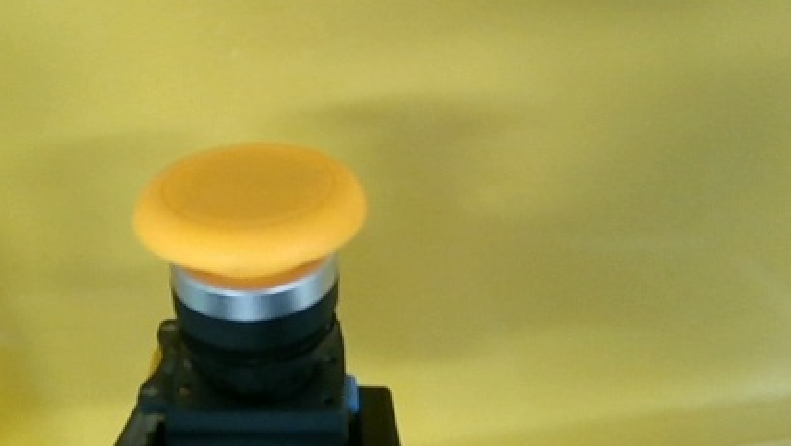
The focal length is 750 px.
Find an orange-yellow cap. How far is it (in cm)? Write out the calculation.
Pixel: (237, 214)
Opposite edges: (135, 213), (365, 213)
Span in the image = 365 − 135 = 230 px
Physical span ≈ 3.9 cm
Distance = focal length × physical span ÷ span in the image = 750 × 3.9 ÷ 230 = 12.7 cm
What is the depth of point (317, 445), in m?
0.131
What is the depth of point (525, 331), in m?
0.226
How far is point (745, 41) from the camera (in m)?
0.195
